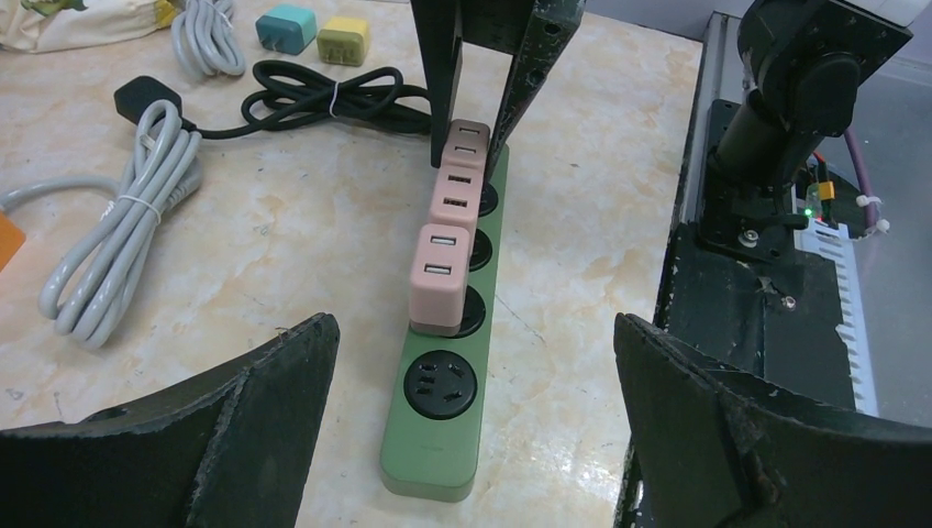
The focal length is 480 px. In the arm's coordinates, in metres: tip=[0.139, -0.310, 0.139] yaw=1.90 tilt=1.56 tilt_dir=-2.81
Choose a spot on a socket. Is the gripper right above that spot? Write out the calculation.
Socket: at (441, 384)
Spot straight below the gripper: (462, 436)
Gap right in the image ≈ -0.012 m
Gap up in the image ≈ 0.025 m
Image right, in the arm's axes = (cos(yaw), sin(yaw)) = (cos(1.90), sin(1.90)) = (-0.323, 0.946)
Image up, in the arm's axes = (-sin(yaw), cos(yaw)) = (-0.946, -0.323)
Move = gap right × image right + gap up × image up = -0.012 × (-0.323, 0.946) + 0.025 × (-0.946, -0.323) = (-0.020, -0.019) m
Target = tip + move = (0.139, -0.310) + (-0.020, -0.019) = (0.119, -0.329) m
Distance to move = √((-0.020)² + (-0.019)²) = 0.028 m
Lined up (within 0.02 m)? 0.028 ≥ 0.02, so no
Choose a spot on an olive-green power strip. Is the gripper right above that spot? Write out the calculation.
Olive-green power strip: at (429, 457)
Spot straight below the gripper: (462, 436)
Gap right in the image ≈ -0.015 m
Gap up in the image ≈ -0.010 m
Image right, in the arm's axes = (cos(yaw), sin(yaw)) = (cos(1.90), sin(1.90)) = (-0.323, 0.946)
Image up, in the arm's axes = (-sin(yaw), cos(yaw)) = (-0.946, -0.323)
Move = gap right × image right + gap up × image up = -0.015 × (-0.323, 0.946) + (-0.010) × (-0.946, -0.323) = (0.014, -0.011) m
Target = tip + move = (0.139, -0.310) + (0.014, -0.011) = (0.153, -0.321) m
Distance to move = √(0.014² + (-0.011)²) = 0.018 m
Lined up (within 0.02 m)? 0.018 < 0.02, so yes
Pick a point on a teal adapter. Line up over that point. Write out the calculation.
Teal adapter: at (286, 26)
Spot straight below the gripper: (462, 436)
Gap right in the image ≈ -0.175 m
Gap up in the image ≈ 0.373 m
Image right, in the arm's axes = (cos(yaw), sin(yaw)) = (cos(1.90), sin(1.90)) = (-0.323, 0.946)
Image up, in the arm's axes = (-sin(yaw), cos(yaw)) = (-0.946, -0.323)
Move = gap right × image right + gap up × image up = -0.175 × (-0.323, 0.946) + 0.373 × (-0.946, -0.323) = (-0.296, -0.286) m
Target = tip + move = (0.139, -0.310) + (-0.296, -0.286) = (-0.157, -0.596) m
Distance to move = √((-0.296)² + (-0.286)²) = 0.412 m
Already lined up (within 0.02 m)? 0.412 ≥ 0.02, so no
